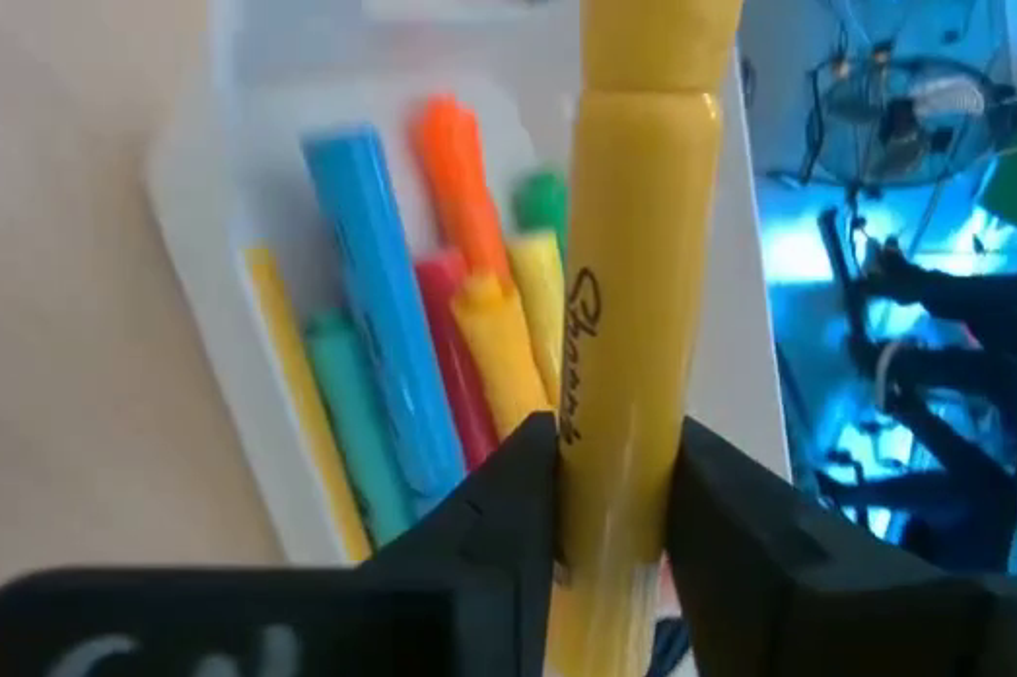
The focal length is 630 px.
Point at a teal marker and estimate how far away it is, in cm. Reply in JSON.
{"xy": [335, 341], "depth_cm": 15.2}
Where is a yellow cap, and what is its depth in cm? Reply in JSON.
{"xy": [658, 41], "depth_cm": 6.8}
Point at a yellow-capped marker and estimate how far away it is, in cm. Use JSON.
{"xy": [490, 320], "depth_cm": 17.4}
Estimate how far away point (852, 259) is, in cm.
229.0
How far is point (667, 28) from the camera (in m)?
0.07
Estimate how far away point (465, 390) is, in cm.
17.9
